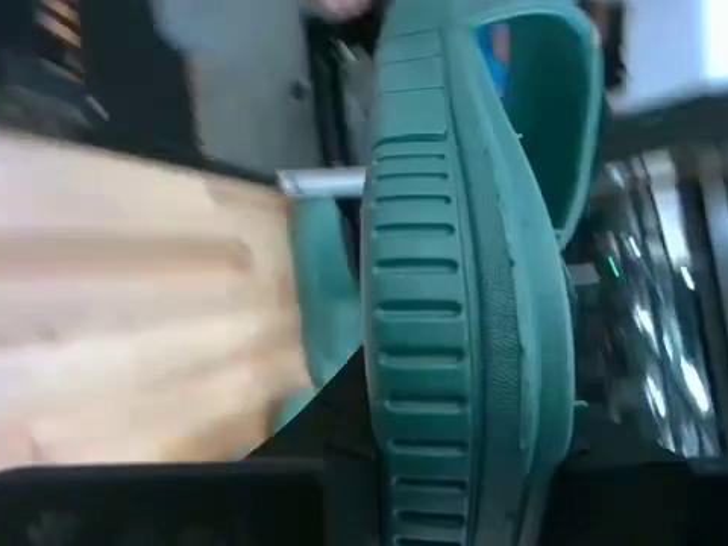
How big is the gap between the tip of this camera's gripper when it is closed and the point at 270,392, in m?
0.45

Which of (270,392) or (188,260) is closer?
(188,260)

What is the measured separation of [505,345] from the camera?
64 millimetres

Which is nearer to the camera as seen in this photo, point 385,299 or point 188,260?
point 385,299

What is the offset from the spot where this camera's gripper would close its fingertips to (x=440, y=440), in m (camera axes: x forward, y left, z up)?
(-0.044, 0.007, -0.005)

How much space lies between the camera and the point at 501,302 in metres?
0.07

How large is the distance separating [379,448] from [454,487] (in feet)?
0.04

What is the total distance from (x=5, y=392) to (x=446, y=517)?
32.9cm

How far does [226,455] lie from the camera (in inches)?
18.12

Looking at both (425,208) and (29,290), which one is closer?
(425,208)

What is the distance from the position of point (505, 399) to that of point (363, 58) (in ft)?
2.56

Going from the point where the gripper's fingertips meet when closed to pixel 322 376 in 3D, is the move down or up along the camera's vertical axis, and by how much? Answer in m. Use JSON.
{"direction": "down", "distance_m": 0.107}

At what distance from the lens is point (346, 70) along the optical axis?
77.3 centimetres

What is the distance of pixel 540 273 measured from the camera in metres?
0.07

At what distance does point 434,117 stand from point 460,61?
1.3 cm

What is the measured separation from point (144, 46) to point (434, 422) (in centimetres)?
48.5

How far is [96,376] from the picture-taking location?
0.36 meters

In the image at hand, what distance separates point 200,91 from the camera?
0.50 meters

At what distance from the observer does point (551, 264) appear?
0.07m

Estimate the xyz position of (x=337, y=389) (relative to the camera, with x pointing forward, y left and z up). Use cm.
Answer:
(7.8, 0.4, -1.8)

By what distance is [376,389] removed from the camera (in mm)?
67

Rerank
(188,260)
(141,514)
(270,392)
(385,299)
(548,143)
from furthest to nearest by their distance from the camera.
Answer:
1. (270,392)
2. (188,260)
3. (548,143)
4. (385,299)
5. (141,514)

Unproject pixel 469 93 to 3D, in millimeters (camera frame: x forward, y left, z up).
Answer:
(77, -17, 28)

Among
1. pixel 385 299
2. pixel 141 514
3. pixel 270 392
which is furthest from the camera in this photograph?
pixel 270 392

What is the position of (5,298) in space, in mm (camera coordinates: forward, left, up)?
(314, 219, -15)

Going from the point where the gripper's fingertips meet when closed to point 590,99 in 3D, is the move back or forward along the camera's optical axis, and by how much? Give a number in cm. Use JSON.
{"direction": "forward", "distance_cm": 2.3}
